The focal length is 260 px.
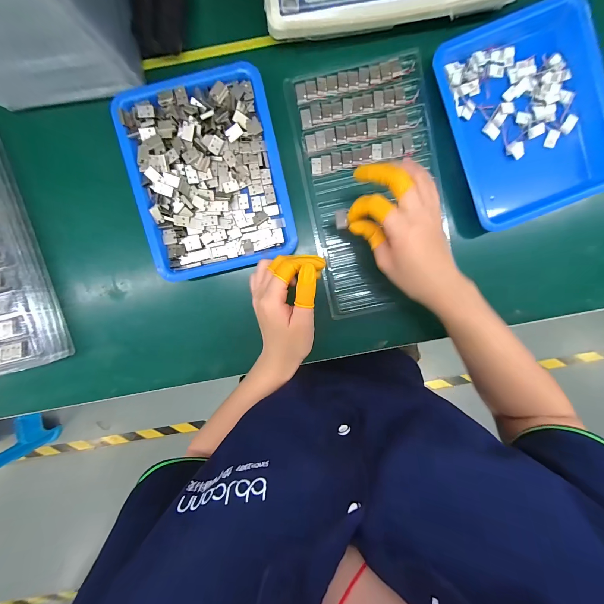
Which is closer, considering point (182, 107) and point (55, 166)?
point (182, 107)

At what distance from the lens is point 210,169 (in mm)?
306

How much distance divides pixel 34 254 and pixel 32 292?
0.049m

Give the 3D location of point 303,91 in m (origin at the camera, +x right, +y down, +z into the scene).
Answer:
(0.001, -0.248, 0.303)

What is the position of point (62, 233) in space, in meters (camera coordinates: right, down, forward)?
(-0.303, -0.087, 0.323)

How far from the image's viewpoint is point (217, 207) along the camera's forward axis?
0.308m

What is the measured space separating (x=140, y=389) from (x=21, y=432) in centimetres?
120.2

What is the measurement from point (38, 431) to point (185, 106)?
4.859 ft

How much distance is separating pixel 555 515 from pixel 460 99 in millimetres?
400

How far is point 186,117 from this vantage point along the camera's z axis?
11.14 inches

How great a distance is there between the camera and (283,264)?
26.0cm

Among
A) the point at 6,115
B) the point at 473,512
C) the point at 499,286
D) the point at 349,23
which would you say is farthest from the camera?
the point at 499,286

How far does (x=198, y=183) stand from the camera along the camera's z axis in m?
0.307

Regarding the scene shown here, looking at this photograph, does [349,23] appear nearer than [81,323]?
Yes

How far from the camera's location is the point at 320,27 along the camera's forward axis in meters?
0.278

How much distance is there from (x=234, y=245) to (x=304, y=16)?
247 millimetres

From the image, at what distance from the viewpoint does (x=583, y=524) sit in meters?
0.155

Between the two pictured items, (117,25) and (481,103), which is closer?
(117,25)

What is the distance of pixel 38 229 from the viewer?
0.320m

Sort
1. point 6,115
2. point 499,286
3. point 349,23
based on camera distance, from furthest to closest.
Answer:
point 499,286 → point 6,115 → point 349,23

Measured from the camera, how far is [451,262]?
25.5 cm

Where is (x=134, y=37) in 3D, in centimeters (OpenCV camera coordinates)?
(-18.4, -29.0, 28.2)
